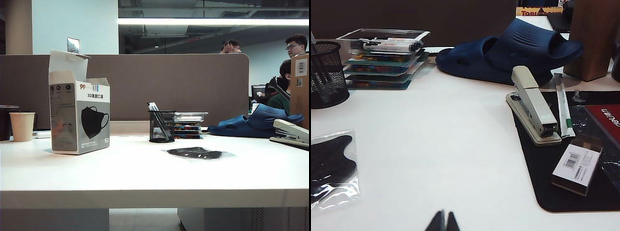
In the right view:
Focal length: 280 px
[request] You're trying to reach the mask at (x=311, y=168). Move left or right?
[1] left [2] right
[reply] [1]
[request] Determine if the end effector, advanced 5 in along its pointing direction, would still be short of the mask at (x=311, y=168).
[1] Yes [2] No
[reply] [1]
